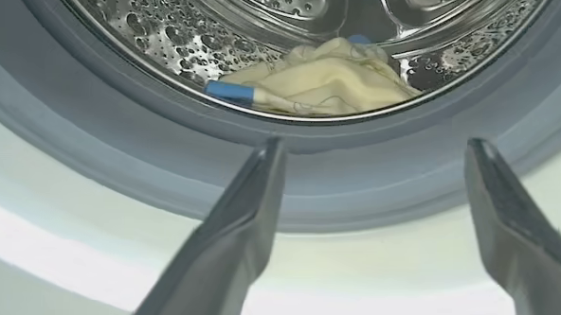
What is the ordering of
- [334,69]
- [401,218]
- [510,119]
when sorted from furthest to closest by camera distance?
[334,69] → [401,218] → [510,119]

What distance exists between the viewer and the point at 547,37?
172mm

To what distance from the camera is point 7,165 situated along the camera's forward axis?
277 millimetres

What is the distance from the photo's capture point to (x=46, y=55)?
249 mm

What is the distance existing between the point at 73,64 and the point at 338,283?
19.0cm

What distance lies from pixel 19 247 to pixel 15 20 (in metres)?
0.137

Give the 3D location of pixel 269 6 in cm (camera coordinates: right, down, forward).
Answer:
(-1.5, -17.3, 53.4)

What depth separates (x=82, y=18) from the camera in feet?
0.914

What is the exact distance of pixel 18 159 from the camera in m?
0.273

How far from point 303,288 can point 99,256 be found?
12.4 centimetres

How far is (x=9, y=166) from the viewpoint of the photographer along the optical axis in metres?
0.278

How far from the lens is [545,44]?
0.568 feet

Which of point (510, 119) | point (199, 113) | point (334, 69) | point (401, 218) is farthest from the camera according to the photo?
point (334, 69)

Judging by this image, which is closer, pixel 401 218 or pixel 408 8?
pixel 401 218

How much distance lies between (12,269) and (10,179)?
6.1 cm

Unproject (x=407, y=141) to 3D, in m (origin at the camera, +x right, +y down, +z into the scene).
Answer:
(0.063, -0.007, 0.232)

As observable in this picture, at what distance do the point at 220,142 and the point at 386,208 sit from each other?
101 millimetres

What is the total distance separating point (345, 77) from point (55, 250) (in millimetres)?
214

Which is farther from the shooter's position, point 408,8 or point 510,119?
point 408,8

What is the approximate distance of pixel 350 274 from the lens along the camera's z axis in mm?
287

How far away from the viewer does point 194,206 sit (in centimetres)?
27.1

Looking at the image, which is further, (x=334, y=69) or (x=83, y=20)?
(x=334, y=69)

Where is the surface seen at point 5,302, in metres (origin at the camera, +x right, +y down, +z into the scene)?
(-0.172, 0.090, 0.349)
